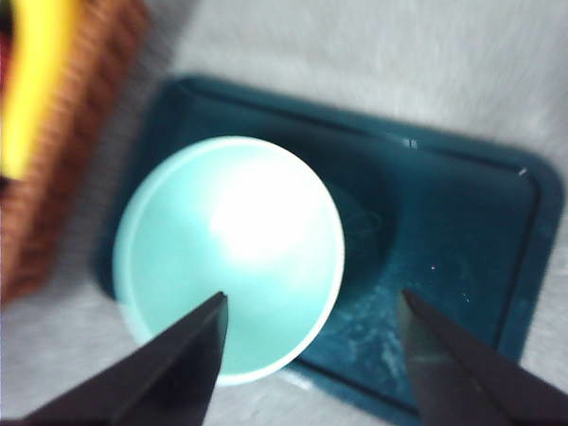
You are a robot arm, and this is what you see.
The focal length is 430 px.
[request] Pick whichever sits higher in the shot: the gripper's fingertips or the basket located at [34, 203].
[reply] the basket located at [34, 203]
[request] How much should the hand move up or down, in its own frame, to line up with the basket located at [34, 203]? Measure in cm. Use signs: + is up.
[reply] -2.3
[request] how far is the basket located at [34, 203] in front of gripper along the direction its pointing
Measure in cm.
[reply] 14.1
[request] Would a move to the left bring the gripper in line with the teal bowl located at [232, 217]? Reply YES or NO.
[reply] YES
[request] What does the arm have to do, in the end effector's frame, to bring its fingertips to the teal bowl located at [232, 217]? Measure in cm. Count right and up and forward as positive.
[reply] -5.0, -3.5, 14.5
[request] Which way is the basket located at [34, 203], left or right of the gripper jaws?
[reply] left
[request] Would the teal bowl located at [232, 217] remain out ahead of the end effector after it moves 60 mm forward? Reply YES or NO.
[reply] YES
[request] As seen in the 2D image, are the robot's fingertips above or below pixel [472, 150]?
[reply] below
